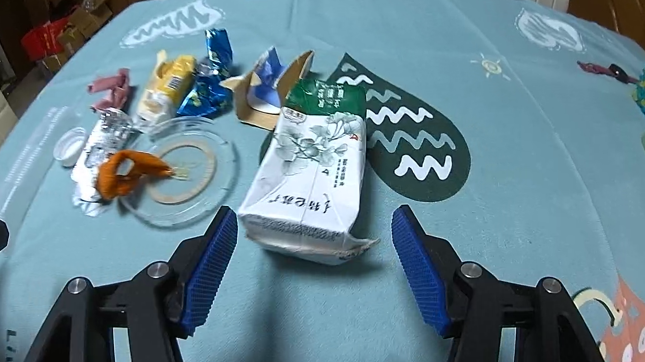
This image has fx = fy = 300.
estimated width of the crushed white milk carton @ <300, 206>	52 mm
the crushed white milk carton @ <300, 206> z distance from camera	124 mm
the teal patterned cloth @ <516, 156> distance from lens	187 mm
